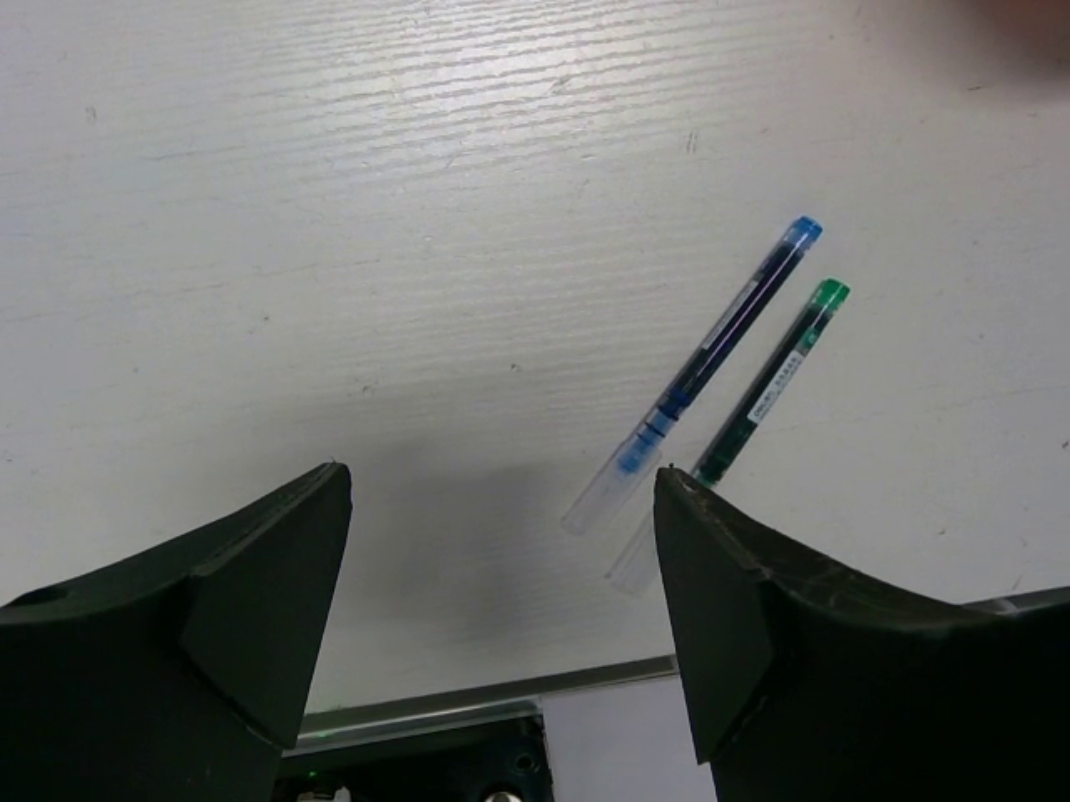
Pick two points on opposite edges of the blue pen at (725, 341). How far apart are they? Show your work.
Physical size ≈ 14.4 cm
Edges: (575, 533), (818, 224)
Size in the image = sqrt((818 - 575)^2 + (533 - 224)^2) = 393 px
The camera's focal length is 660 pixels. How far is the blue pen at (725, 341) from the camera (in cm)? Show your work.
Distance from the camera = focal length * physical size / size in the image = 660 * 14.4 / 393 = 24.2 cm
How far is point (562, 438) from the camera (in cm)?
24.9
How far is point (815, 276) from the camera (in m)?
0.24
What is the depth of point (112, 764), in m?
0.07
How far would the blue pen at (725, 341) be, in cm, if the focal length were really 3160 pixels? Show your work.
Distance from the camera = focal length * physical size / size in the image = 3160 * 14.4 / 393 = 115.8 cm
